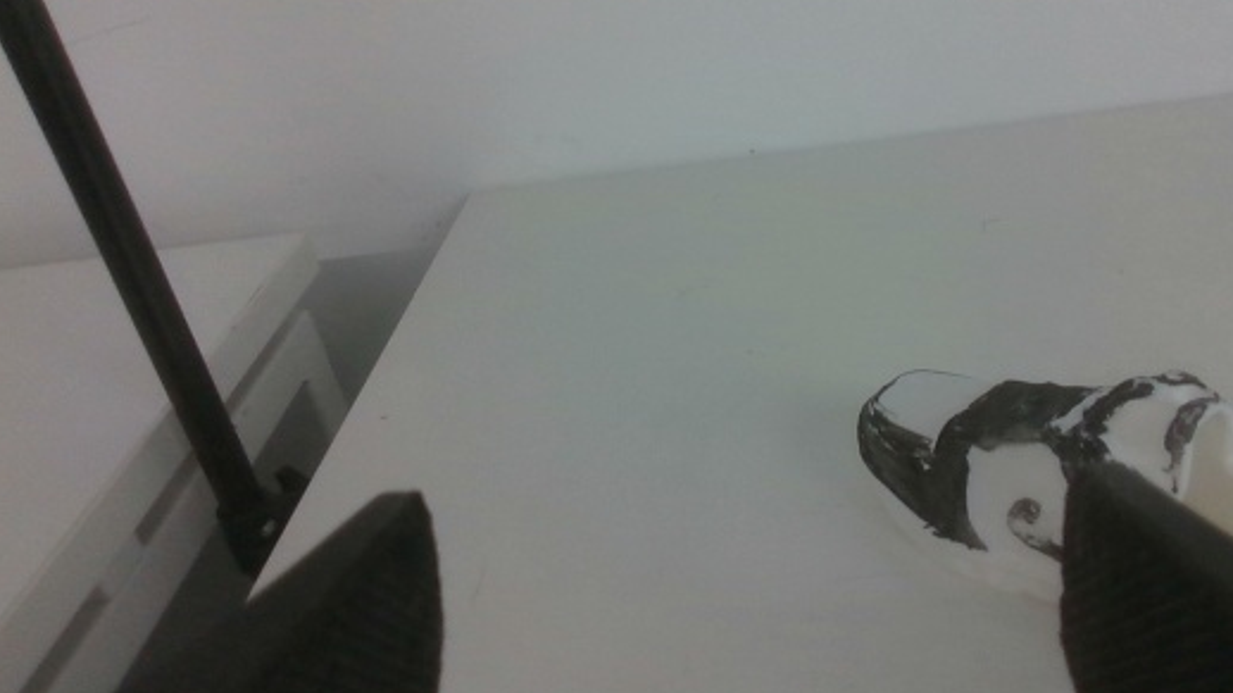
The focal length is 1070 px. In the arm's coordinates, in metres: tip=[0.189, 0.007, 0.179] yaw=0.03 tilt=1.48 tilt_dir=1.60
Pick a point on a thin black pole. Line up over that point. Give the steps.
Thin black pole: pixel (127, 258)
Where the gripper would land: below the picture
Gap right in the picture ≈ -0.252 m
Gap up in the picture ≈ 0.304 m
Picture right, in the arm's axes = (cos(yaw), sin(yaw)) = (cos(0.03), sin(0.03)) = (1.000, 0.030)
Picture up, in the arm's axes = (-sin(yaw), cos(yaw)) = (-0.030, 1.000)
Move = gap right × picture right + gap up × picture up = -0.252 × (1.000, 0.030) + 0.304 × (-0.030, 1.000) = (-0.261, 0.296) m
New position = tip + move = (0.189, 0.007) + (-0.261, 0.296) = (-0.072, 0.303) m
Length of the move = √((-0.261)² + 0.296²) = 0.395 m
Lined up already (within 0.02 m)? 0.395 ≥ 0.02, so no
